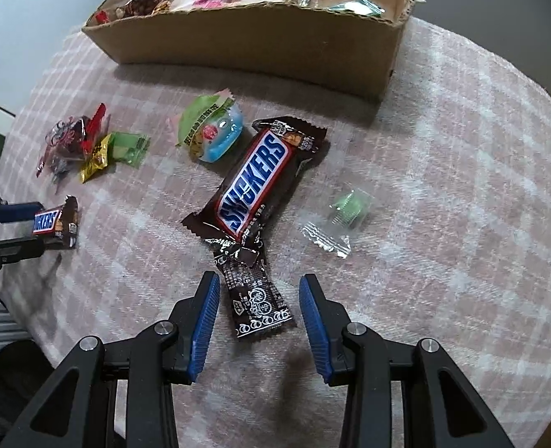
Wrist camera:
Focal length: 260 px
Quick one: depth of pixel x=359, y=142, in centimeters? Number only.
13.4
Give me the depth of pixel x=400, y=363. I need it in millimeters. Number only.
65
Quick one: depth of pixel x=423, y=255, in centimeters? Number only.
11.9
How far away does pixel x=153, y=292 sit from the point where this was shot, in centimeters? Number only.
14.0
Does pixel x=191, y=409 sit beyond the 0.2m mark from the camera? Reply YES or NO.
NO
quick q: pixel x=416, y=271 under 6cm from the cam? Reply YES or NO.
NO
